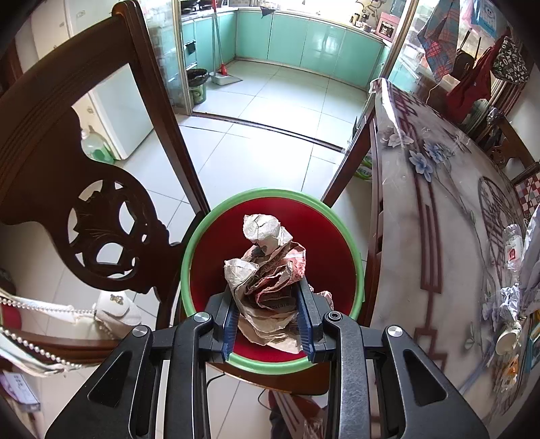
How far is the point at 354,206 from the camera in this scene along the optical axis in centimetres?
110.9

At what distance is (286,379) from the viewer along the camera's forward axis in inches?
14.54

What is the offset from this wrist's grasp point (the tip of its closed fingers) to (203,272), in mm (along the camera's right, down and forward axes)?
(-93, 40, 161)

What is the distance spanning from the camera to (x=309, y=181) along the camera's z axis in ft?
3.820

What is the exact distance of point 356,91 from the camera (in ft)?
6.200

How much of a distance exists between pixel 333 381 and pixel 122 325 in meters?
0.335

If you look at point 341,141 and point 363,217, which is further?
point 341,141

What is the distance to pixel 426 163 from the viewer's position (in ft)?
0.882

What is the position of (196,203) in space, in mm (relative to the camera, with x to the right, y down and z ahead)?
(-149, -40, 424)

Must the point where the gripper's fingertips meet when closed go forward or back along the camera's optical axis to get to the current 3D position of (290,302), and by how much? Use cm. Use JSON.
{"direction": "back", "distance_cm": 3.1}

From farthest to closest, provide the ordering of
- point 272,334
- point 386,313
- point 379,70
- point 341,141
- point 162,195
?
point 379,70 → point 341,141 → point 162,195 → point 386,313 → point 272,334

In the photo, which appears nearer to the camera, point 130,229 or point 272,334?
point 272,334

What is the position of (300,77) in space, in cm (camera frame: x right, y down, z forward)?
(38.1, -159.6, 185.7)

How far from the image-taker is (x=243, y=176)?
1144 mm

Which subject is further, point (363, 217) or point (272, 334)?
point (363, 217)

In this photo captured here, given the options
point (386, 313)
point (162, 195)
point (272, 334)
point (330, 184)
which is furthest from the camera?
point (162, 195)

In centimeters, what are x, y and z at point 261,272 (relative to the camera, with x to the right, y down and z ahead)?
(-0.2, 2.4, 9.8)

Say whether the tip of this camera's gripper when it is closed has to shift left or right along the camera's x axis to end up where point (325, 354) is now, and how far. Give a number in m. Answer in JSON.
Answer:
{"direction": "right", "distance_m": 0.023}

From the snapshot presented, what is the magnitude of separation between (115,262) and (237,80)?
2.047 metres

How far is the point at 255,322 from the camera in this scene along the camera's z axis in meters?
0.092

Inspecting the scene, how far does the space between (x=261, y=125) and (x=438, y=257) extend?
55.24 inches

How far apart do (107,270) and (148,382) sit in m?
0.241

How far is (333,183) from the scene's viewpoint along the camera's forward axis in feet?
2.854

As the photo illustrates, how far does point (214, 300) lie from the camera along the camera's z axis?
0.091 meters

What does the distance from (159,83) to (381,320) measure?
0.403 metres

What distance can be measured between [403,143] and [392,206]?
0.463 ft

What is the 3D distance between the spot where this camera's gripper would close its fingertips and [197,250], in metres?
0.163
